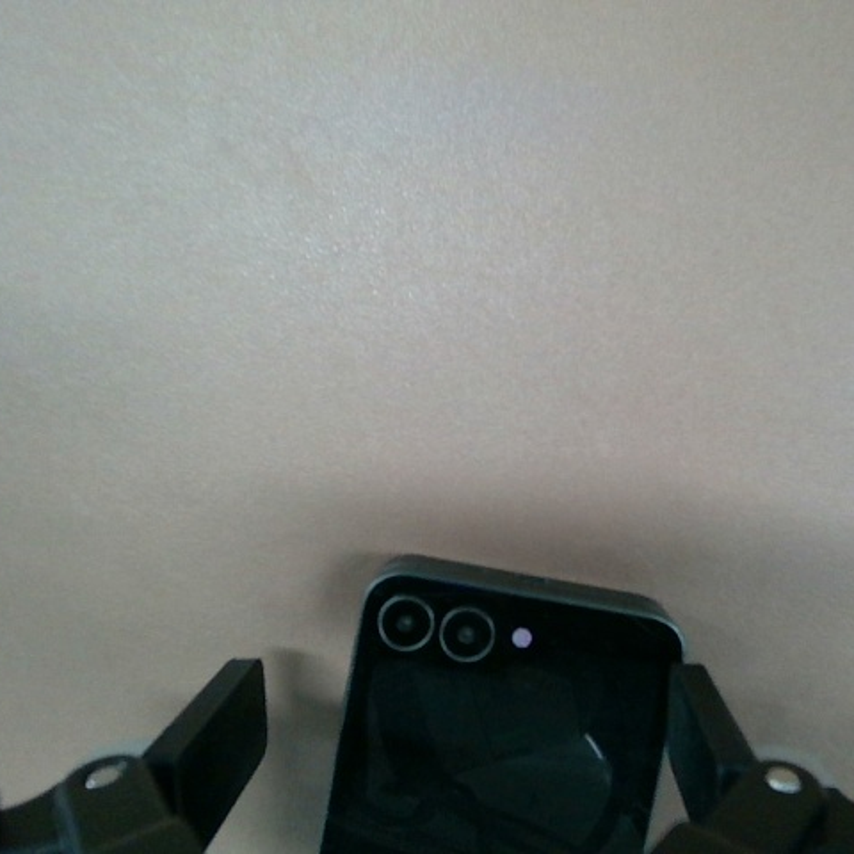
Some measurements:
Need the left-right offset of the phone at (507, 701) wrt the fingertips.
0.8 cm to the right
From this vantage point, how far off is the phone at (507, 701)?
around 15.1 cm
